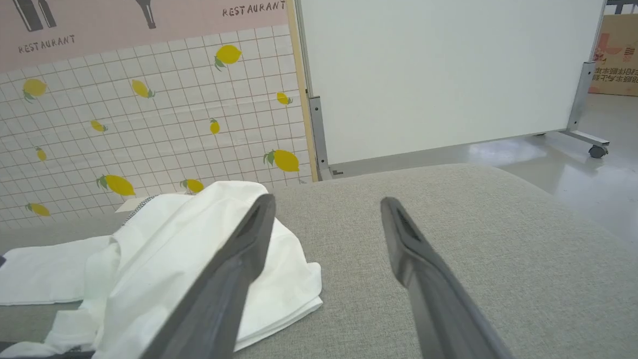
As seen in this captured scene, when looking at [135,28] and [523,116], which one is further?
[523,116]

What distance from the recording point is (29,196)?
90.3cm

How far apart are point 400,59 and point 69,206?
1.333 m

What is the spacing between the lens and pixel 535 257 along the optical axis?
0.257m

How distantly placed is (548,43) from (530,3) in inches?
6.95

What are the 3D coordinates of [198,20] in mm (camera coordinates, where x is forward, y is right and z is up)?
(711, -331, 437)

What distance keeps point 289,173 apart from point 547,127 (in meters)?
1.149

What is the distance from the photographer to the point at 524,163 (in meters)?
1.090

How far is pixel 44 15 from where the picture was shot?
662 millimetres

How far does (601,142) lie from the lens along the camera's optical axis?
3.354ft

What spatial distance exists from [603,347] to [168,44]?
3.191 feet

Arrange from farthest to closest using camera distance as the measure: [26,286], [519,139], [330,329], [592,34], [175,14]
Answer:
1. [519,139]
2. [592,34]
3. [175,14]
4. [26,286]
5. [330,329]

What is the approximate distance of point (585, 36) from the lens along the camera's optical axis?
97.6 cm

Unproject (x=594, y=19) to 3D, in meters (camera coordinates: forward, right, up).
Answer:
(0.951, 1.055, 0.612)

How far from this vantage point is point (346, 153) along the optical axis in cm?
112.0

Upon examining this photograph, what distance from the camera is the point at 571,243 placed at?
26.7 centimetres

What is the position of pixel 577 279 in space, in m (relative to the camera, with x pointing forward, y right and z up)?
(0.229, 0.231, -0.089)

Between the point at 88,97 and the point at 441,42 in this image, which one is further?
the point at 441,42

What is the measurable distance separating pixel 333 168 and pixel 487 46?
2.464ft

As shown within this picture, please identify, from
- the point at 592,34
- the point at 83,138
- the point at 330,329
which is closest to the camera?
the point at 330,329

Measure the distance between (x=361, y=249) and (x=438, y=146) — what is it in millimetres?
1015

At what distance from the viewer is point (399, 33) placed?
92.5cm

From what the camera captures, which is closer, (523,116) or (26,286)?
(26,286)
